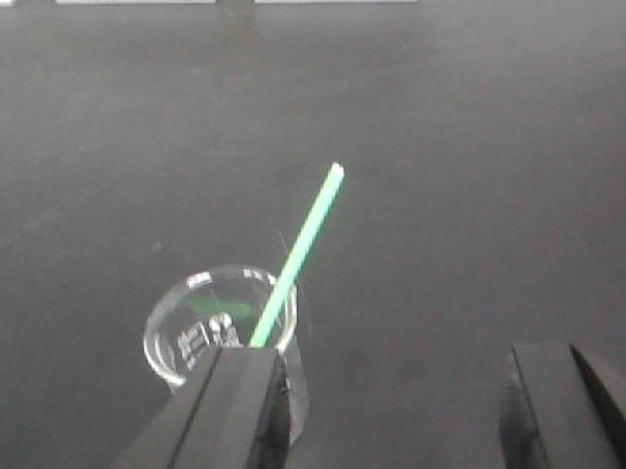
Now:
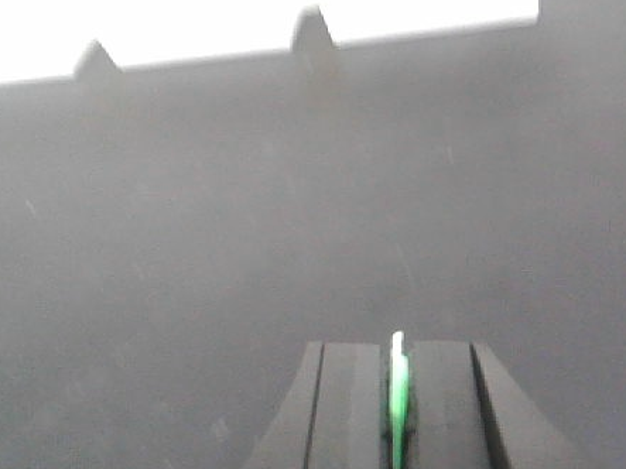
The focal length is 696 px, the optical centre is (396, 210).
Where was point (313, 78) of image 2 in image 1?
[233, 23]
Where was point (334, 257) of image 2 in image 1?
[248, 145]
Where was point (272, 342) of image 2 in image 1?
[196, 197]
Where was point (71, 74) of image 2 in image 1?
[8, 1]
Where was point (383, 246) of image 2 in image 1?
[287, 140]
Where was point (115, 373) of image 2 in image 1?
[64, 213]
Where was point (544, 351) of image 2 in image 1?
[401, 206]
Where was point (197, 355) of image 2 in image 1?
[134, 203]
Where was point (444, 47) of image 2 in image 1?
[343, 11]
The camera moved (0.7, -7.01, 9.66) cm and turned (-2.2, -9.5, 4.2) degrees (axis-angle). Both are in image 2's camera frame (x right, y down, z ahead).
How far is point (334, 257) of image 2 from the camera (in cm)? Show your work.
Same point in image 1: (248, 145)
Lens distortion: small
Corrected for the turn = (248, 145) rotated by (2.2, 9.5, -4.2) degrees = (360, 126)
Disparity in y = 126 - 257 = -131 px
Pixels from centre = 126 - 210 = -84 px
Depth = (focal length * move down - pixels from centre * move ahead) / disparity = (696 * (-7.01) - (-84) * 9.66) / (-131) = (-4878.96 - (-811.44)) / (-131) = -4067.52 / (-131) = 31.0 cm
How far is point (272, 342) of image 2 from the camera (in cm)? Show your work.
Same point in image 1: (196, 197)
Lens distortion: small
Corrected for the turn = (196, 197) rotated by (2.2, 9.5, -4.2) degrees = (315, 181)
Disparity in y = 181 - 342 = -161 px
Pixels from centre = 181 - 210 = -29 px
Depth = (focal length * move down - pixels from centre * move ahead) / disparity = (696 * (-7.01) - (-29) * 9.66) / (-161) = (-4878.96 - (-280.14)) / (-161) = -4598.82 / (-161) = 28.6 cm
